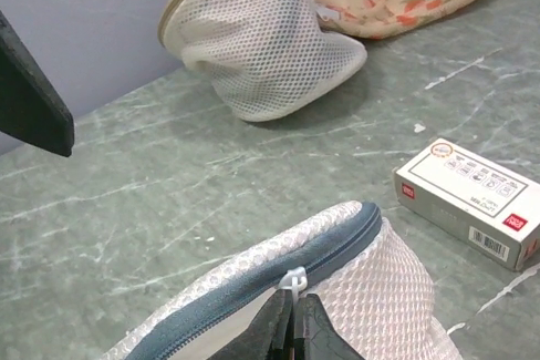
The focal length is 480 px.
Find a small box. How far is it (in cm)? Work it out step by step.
Location: (495, 208)
Edge pixels: (455, 235), (497, 165)
Size in pixels = √((497 - 455)² + (235 - 165)²) = 82 px
Physical size ≈ 6.1 cm
Depth = focal length × physical size / size in pixels = 480 × 6.1 / 82 = 35.7 cm
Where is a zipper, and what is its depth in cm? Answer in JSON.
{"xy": [312, 271], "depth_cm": 15.2}
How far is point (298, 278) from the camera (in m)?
0.147
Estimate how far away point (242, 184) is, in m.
0.454
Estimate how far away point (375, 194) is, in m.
0.414
